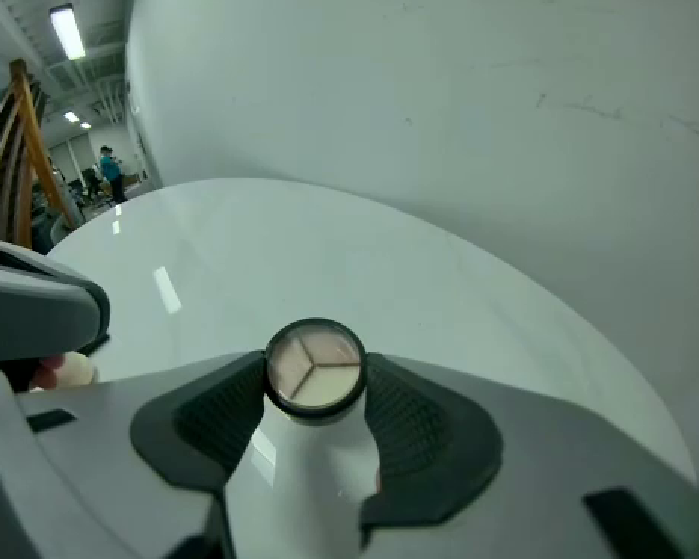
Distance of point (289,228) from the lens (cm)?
30.9 cm
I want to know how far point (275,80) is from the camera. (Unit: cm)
34.5 cm
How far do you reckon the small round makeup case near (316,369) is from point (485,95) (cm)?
30.6 cm
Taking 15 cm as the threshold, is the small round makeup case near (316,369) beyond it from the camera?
nope
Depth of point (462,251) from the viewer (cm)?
25.5 cm
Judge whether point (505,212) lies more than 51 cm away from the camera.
nope
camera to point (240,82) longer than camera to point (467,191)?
yep
